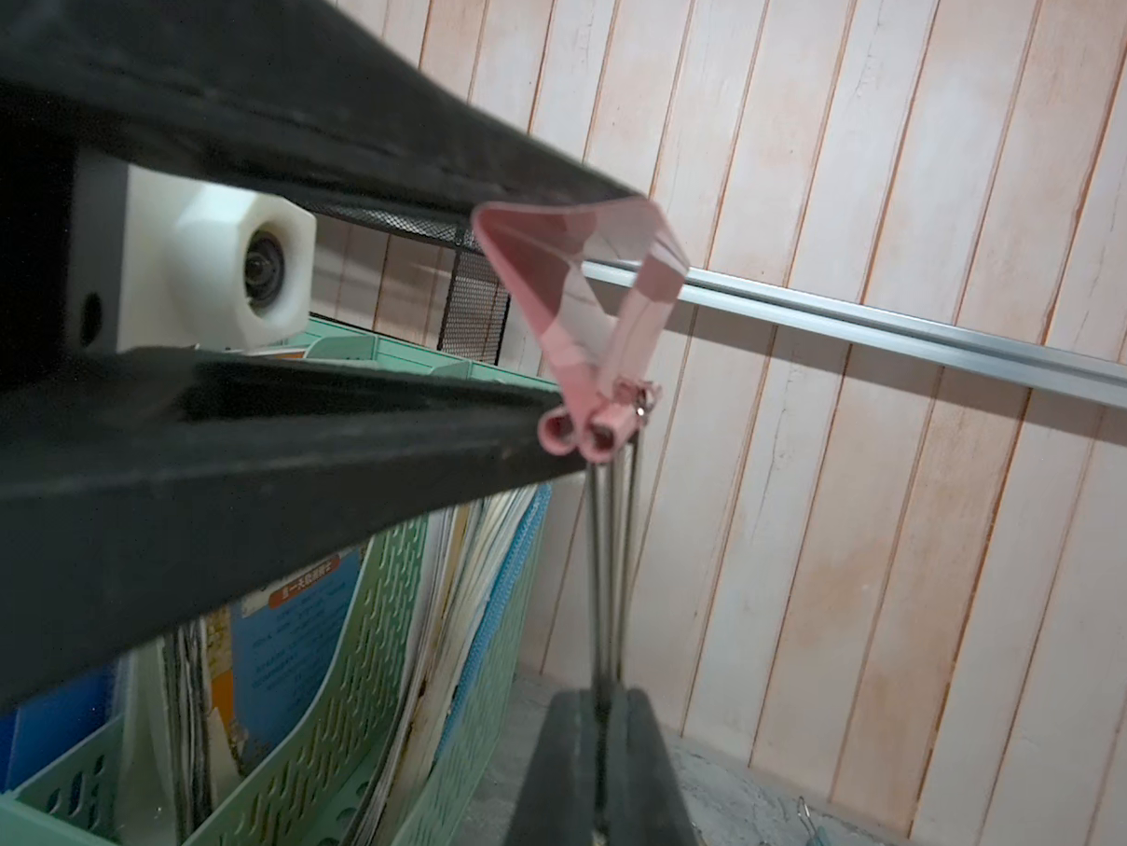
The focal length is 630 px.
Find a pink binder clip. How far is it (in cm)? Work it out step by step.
Location: (537, 242)
Endpoints: (567, 207), (637, 428)
Apparent size = sqrt((637 - 567)^2 + (428 - 207)^2) = 232 px
True size ≈ 2.9 cm
Depth = focal length * true size / apparent size = 630 * 2.9 / 232 = 7.9 cm
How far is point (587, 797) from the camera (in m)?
0.071
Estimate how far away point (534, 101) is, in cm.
65.8
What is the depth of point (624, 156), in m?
0.627
